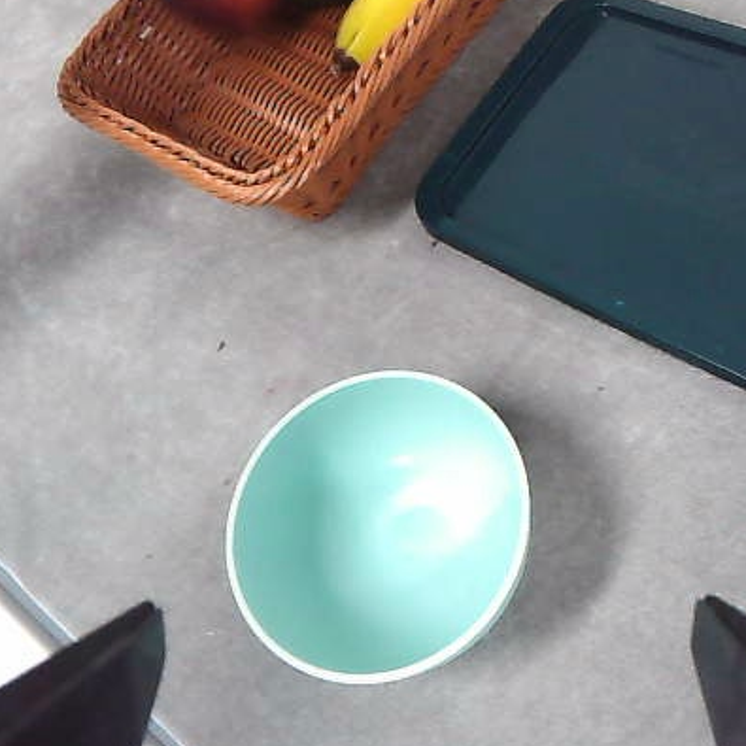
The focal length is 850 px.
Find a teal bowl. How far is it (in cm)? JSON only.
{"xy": [378, 533], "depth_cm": 37.3}
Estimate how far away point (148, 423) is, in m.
0.436
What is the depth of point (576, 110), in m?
0.429
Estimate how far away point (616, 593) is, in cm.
33.3
